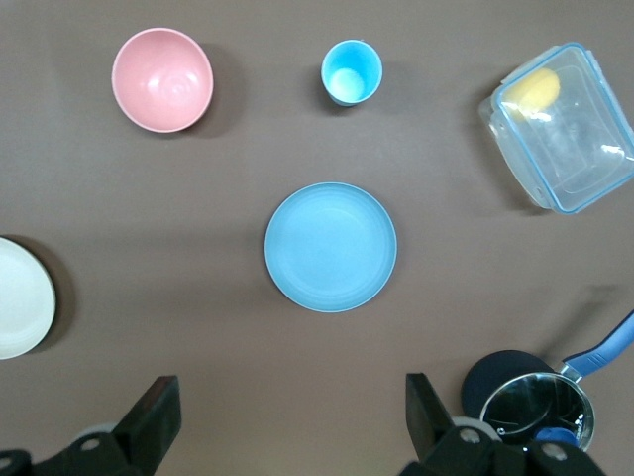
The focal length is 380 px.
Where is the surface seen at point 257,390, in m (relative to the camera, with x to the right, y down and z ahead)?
(-0.104, 0.252, 0.639)

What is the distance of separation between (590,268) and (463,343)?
23.6 centimetres

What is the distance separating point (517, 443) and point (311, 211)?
0.497 m

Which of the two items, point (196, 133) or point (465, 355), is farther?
point (465, 355)

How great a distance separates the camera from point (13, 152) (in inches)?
22.68

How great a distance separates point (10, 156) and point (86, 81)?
165 millimetres

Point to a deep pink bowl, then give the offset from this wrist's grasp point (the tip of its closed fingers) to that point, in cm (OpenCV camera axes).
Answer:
(162,77), offset (-21.4, -29.2, 38.3)

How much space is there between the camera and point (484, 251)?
1.986ft

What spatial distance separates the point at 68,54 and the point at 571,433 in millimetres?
915

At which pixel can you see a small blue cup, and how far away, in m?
(352,72), 0.550 m

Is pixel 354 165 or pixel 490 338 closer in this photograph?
pixel 354 165

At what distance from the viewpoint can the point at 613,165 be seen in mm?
531

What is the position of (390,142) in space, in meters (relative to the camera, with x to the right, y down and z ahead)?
(0.108, -0.147, 0.578)

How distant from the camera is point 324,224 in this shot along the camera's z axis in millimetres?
593

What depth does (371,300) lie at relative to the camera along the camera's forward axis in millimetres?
617

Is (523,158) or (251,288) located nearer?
(523,158)

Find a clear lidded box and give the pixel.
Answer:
(561, 125)

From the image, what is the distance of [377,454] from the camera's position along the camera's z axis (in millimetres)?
661

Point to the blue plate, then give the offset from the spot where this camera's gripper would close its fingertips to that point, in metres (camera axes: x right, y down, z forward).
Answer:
(331, 248), offset (0.029, -0.046, 0.434)

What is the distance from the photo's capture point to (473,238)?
602mm

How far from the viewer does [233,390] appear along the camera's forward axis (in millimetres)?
638
